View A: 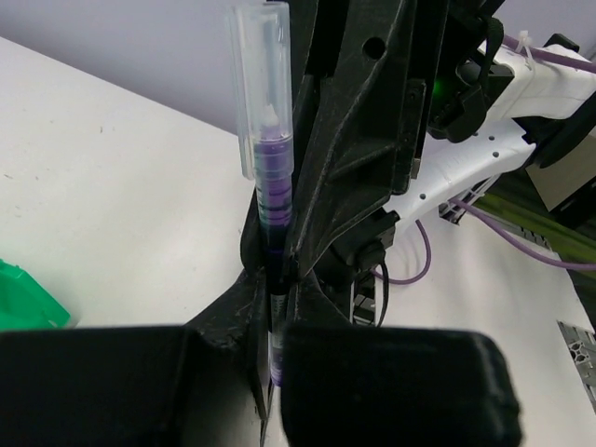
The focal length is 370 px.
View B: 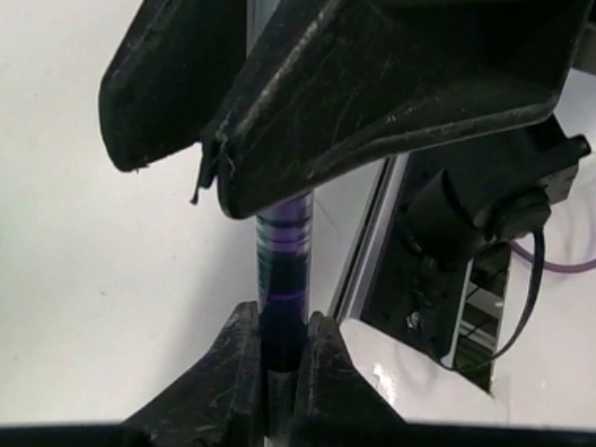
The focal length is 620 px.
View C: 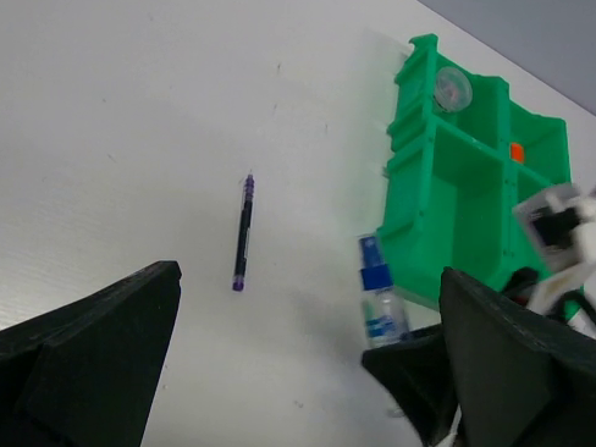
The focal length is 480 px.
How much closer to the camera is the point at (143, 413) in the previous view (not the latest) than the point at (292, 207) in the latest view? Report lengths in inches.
15.8
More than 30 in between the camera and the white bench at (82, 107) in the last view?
No
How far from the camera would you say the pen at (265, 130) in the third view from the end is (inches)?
3.8
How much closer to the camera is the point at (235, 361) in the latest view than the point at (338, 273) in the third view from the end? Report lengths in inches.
2.7
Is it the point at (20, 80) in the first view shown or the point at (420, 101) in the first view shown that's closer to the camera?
point at (420, 101) in the first view shown
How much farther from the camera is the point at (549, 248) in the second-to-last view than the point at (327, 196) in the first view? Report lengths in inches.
16.5
